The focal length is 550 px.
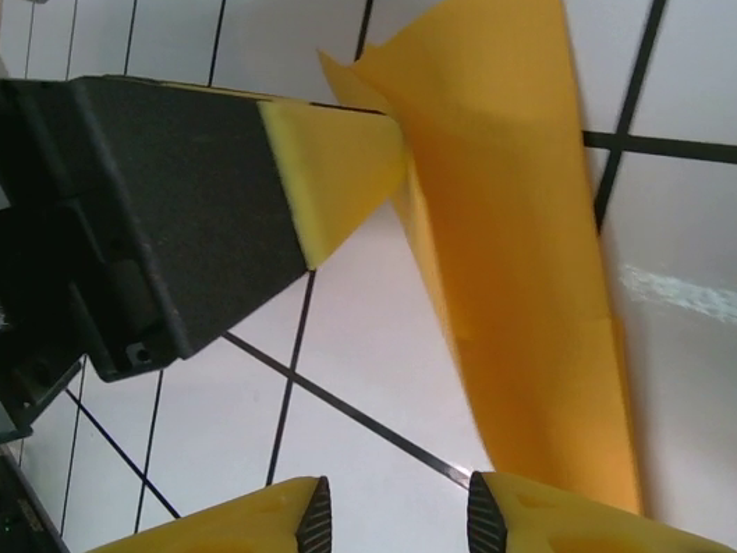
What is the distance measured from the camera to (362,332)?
0.622 ft

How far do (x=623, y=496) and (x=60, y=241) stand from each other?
140mm

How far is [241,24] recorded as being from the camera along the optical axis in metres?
0.250

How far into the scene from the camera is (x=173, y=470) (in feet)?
0.907

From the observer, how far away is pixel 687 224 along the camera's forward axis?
12.2cm

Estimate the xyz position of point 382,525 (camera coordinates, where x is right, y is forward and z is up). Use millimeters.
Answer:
(5, 179, -83)

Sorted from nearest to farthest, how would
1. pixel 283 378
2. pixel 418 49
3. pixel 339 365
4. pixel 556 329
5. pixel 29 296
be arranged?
pixel 29 296, pixel 556 329, pixel 418 49, pixel 339 365, pixel 283 378

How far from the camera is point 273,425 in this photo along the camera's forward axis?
222 millimetres

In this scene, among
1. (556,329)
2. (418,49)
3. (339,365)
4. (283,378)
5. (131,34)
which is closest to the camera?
(556,329)

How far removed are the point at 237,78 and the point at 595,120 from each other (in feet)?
0.554

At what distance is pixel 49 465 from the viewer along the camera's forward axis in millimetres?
401

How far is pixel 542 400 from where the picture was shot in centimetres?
14.2

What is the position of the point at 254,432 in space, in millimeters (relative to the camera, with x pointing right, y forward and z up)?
(-48, 230, -66)

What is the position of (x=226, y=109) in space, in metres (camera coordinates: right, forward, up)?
(-0.027, 0.108, 0.032)

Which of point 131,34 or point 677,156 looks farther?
point 131,34

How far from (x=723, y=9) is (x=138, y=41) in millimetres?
302

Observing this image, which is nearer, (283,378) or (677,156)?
(677,156)

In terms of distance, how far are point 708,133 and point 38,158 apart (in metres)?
0.142

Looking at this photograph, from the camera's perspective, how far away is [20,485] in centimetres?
44.1

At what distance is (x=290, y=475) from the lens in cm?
21.3

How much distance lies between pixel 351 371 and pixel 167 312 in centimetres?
8.7

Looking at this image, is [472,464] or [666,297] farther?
[472,464]
